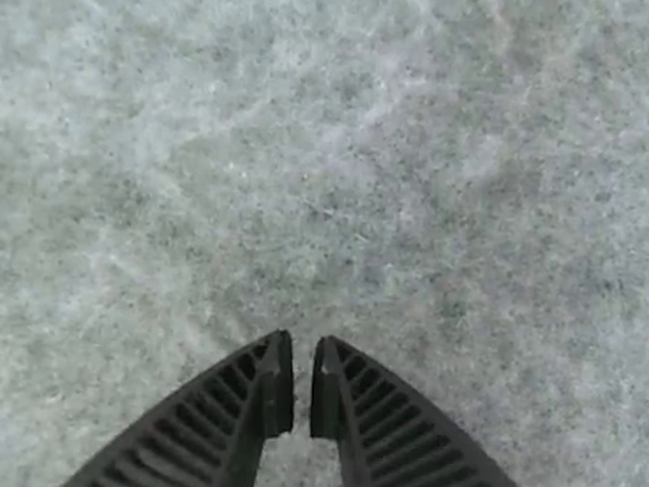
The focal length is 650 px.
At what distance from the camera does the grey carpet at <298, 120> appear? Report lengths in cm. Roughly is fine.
15
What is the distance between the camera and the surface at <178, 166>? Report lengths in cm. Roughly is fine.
14
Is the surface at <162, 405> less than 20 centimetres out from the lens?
yes
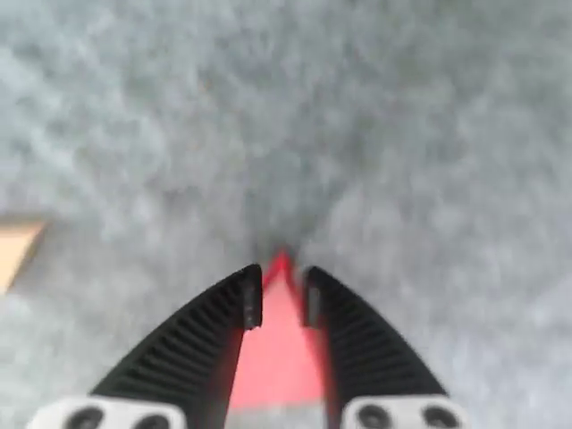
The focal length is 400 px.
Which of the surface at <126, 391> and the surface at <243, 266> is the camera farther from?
surface at <243, 266>
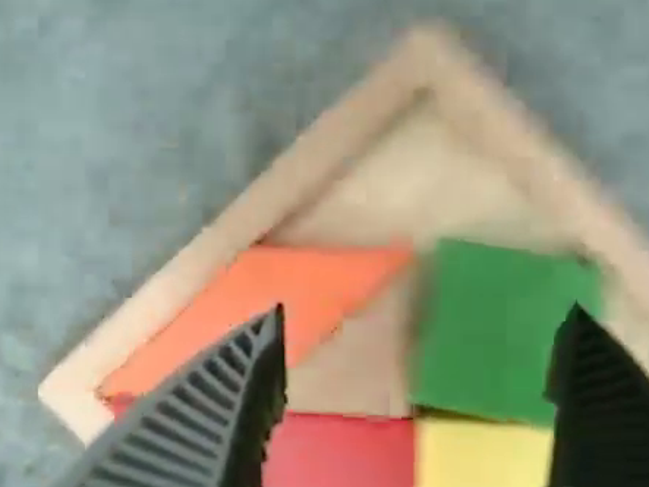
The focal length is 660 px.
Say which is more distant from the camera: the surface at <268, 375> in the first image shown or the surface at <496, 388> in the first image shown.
surface at <496, 388> in the first image shown
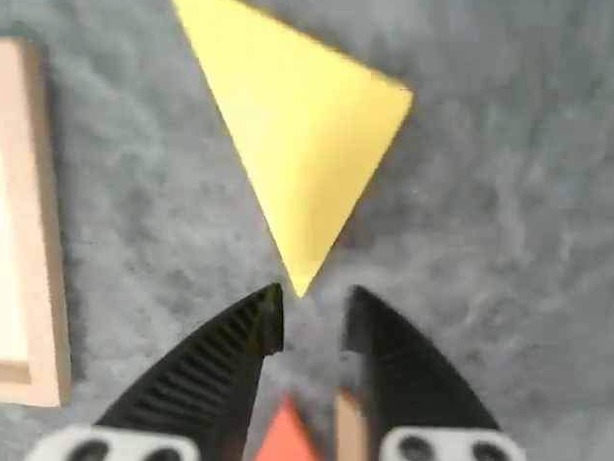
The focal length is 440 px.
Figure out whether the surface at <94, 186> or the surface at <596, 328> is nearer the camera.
surface at <94, 186>
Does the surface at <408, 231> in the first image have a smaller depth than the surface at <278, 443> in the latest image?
yes
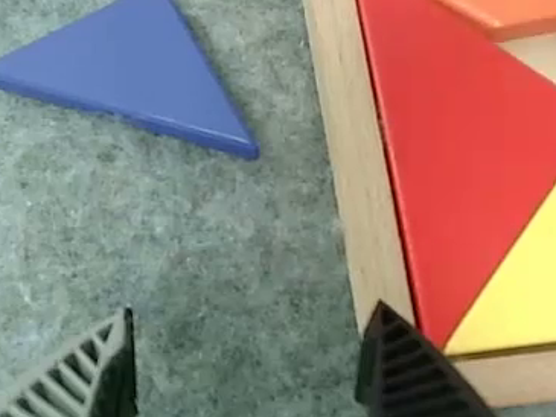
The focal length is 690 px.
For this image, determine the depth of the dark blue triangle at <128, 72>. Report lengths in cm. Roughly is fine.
13
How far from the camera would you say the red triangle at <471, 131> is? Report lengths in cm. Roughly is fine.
14
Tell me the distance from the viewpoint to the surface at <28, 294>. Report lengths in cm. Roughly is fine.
12
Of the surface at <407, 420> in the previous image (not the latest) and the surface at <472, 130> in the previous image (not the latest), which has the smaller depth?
surface at <407, 420> in the previous image (not the latest)
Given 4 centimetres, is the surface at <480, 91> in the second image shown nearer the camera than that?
no
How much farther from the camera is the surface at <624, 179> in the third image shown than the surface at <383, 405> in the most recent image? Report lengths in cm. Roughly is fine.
3
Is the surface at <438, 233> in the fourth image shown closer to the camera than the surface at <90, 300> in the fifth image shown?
no
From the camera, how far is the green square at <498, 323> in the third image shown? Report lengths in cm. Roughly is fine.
12
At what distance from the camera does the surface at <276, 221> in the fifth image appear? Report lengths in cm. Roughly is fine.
13
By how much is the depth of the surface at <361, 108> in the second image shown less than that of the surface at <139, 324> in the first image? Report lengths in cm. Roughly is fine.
4
